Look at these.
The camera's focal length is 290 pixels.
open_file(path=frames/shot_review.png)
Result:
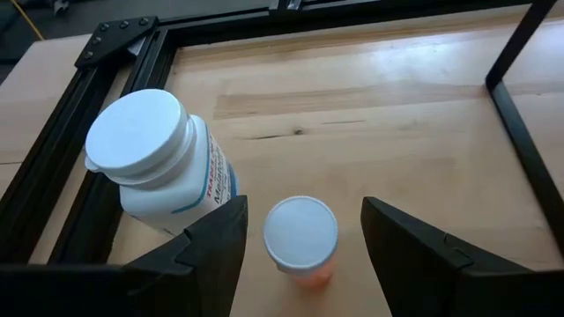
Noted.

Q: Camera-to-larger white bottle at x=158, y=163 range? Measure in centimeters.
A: Its depth is about 10.5 cm.
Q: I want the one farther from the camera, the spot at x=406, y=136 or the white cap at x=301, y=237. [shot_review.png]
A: The spot at x=406, y=136, by depth.
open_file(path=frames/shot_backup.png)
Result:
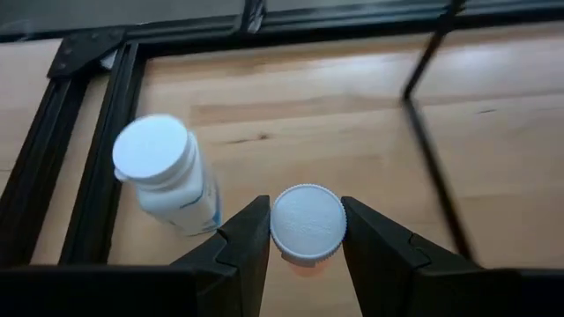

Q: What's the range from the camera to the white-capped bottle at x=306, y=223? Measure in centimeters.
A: Depth: 9.6 cm.
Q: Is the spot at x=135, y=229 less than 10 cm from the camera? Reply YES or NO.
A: NO.
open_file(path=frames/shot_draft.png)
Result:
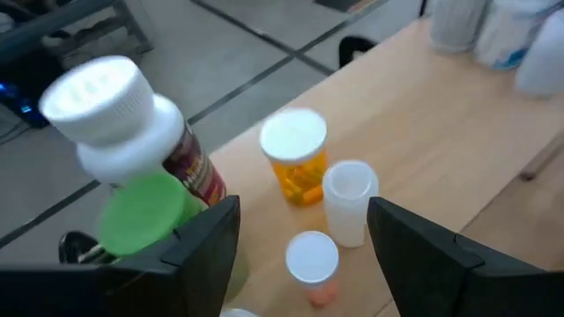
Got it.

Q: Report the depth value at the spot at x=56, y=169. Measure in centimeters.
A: The spot at x=56, y=169 sits about 164.9 cm away.
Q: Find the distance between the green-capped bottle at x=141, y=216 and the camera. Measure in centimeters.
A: Looks like 12.8 cm.
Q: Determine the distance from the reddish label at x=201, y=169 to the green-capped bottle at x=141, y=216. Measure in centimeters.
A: roughly 6.5 cm
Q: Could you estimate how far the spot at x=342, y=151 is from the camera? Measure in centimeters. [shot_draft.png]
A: 25.6 cm.
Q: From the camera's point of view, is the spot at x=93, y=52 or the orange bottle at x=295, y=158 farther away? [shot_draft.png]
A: Looks like the spot at x=93, y=52.
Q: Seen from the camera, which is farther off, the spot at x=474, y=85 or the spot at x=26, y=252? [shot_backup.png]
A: The spot at x=474, y=85 is further.
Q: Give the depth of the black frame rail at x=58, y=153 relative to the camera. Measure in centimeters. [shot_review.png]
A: 20.5 cm, roughly.
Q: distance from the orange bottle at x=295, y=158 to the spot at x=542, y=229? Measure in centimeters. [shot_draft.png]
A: My estimate is 32.7 cm.
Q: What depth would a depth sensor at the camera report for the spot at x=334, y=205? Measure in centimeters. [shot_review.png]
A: Looks like 16.9 cm.
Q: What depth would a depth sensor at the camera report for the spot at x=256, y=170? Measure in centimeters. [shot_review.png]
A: Looks like 18.9 cm.
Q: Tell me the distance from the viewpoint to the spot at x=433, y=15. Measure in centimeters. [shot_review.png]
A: The depth is 24.1 cm.
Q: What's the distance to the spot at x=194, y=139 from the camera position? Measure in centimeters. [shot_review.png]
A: That's 11.9 cm.
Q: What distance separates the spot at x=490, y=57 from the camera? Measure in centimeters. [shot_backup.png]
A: It's roughly 28.9 cm from the lens.
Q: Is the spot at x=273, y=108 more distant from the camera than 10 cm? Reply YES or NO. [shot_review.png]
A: YES.
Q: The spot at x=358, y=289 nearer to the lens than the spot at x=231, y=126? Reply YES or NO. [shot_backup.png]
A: YES.
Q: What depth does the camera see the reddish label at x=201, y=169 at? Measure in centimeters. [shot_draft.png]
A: I'd estimate 19.0 cm.
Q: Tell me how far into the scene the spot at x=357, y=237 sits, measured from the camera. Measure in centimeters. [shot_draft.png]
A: It's roughly 19.0 cm from the lens.
